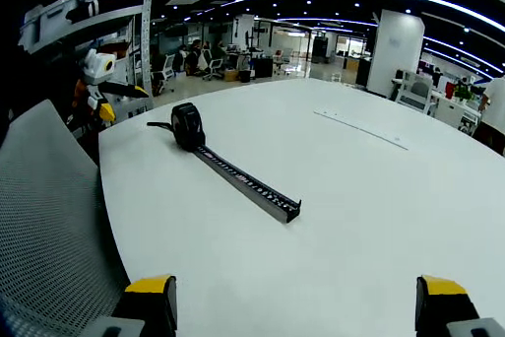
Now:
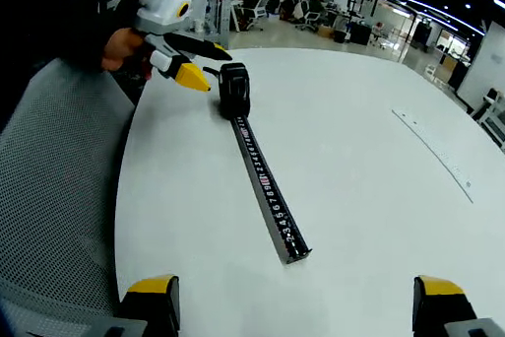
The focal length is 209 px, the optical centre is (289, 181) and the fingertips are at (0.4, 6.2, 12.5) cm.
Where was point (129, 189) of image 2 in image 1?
[118, 215]
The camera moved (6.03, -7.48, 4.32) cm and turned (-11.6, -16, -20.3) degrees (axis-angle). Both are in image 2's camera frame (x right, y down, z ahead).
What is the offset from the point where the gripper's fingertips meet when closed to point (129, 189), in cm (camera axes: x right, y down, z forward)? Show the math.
Match in image 1: (118, 215)
Lens distortion: large, but it mostly cancels out here
Corrected for the turn = (118, 215) rotated by (11.6, 16, 20.3) degrees = (203, 128)
Disparity in x = 203 − 129 = 74 px
Pixels from centre = 203 − 289 = -86 px
Depth = (focal length × move right − pixels from centre × move ahead) / disparity = (209 × 6.03 − (-86) × 4.32) / 74 = (1260.27 − (-371.52)) / 74 = 1631.79 / 74 = 22.1 cm
Right of the camera ≈ -21.5 cm
Down from the camera ≈ 1.0 cm
From the fingertips = (right, down, depth) − fingertips = (-21.5, 1.0, 22.1) − (0.4, 6.2, 12.5) = (-21.9, -5.2, 9.6) cm
Would the fingertips close on that exact spot? no
